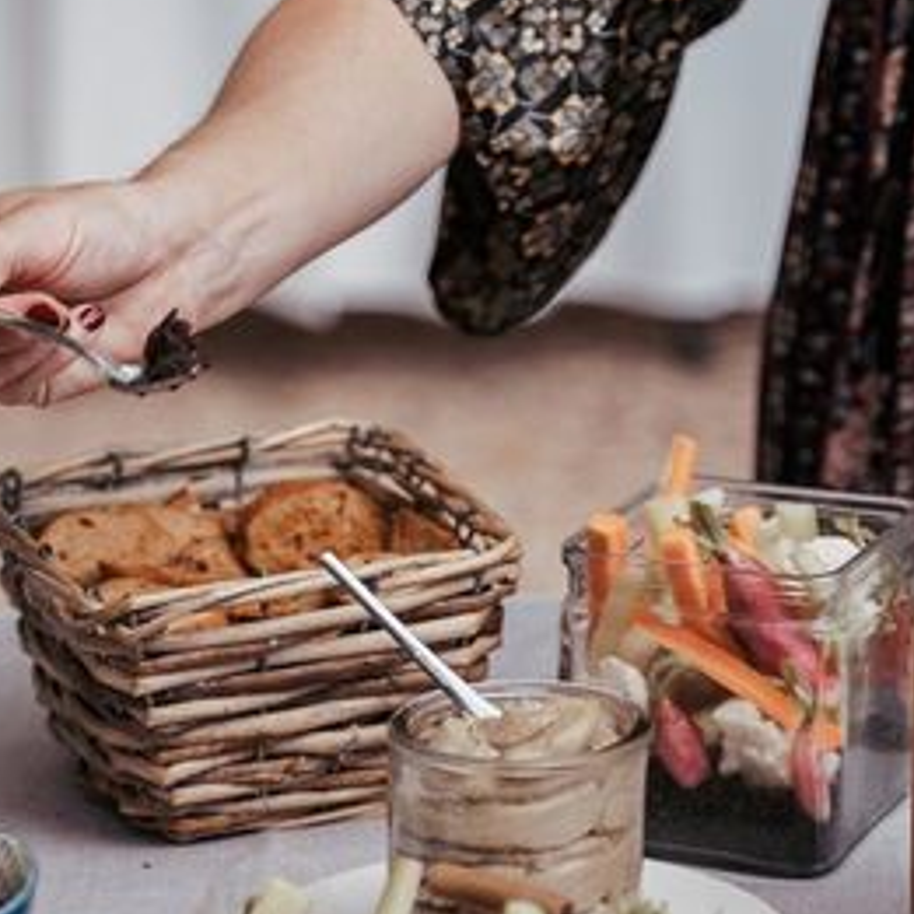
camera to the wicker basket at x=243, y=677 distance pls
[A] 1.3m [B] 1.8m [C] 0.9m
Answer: [B]
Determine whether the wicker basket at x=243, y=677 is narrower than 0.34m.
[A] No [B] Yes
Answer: [B]
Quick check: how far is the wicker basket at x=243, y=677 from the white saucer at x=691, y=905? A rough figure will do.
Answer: 0.2m.
